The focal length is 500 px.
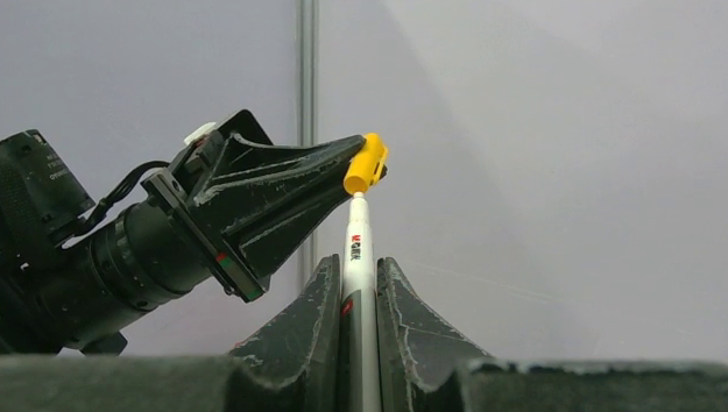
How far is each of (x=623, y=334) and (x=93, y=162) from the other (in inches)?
31.06

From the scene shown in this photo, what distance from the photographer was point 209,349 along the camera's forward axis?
3.014 ft

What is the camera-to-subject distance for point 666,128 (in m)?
0.635

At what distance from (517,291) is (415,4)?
498mm

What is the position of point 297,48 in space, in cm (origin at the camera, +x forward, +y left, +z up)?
(97.7, 12.8, 30.6)

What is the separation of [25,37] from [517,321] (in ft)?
2.629

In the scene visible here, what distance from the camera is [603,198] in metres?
0.694

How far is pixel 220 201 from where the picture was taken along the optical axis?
0.770ft

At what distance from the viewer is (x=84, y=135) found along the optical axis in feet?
2.303

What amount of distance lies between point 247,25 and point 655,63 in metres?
0.642

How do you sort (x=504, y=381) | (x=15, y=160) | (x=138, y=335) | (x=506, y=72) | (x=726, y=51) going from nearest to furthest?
(x=504, y=381) → (x=15, y=160) → (x=726, y=51) → (x=506, y=72) → (x=138, y=335)

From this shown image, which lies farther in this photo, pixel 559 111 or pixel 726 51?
pixel 559 111

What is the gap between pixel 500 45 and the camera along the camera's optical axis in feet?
2.484

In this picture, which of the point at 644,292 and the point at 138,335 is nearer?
the point at 644,292

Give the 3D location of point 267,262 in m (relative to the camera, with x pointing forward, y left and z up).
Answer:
(0.250, 0.048, -0.028)

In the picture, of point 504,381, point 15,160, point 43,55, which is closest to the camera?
point 504,381

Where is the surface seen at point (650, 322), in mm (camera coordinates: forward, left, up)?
(677, -390, -159)

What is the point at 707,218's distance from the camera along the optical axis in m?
0.621

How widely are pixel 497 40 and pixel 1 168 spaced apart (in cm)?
67.5

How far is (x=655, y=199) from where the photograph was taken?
65.5 cm

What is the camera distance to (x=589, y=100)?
68.8 cm

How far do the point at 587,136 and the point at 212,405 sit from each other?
2.430ft
